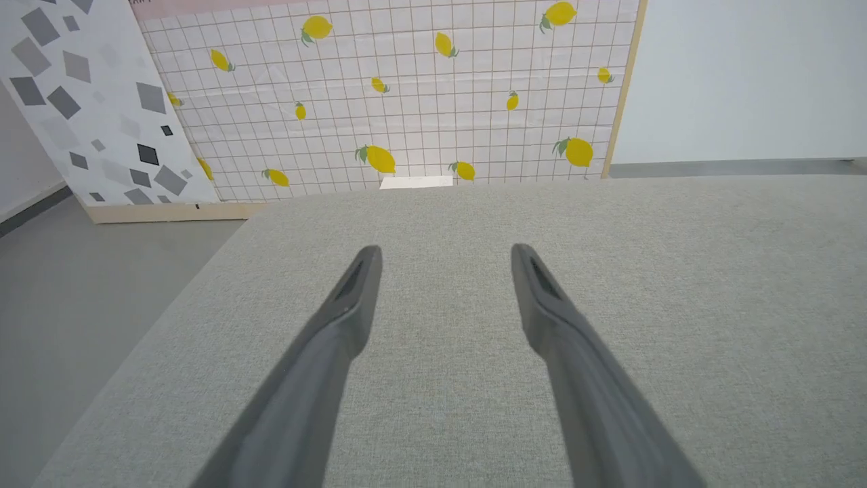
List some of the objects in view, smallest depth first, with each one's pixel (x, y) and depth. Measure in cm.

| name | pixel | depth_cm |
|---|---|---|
| lemon print panel | [315, 27] | 81.6 |
| lemon print panel | [443, 43] | 82.8 |
| white patterned board | [82, 74] | 88.7 |
| white patterned board | [280, 101] | 92.4 |
| lemon print panel | [578, 152] | 97.7 |
| lemon print panel | [381, 159] | 101.6 |
| lemon print panel | [464, 171] | 102.7 |
| lemon print panel | [278, 177] | 106.6 |

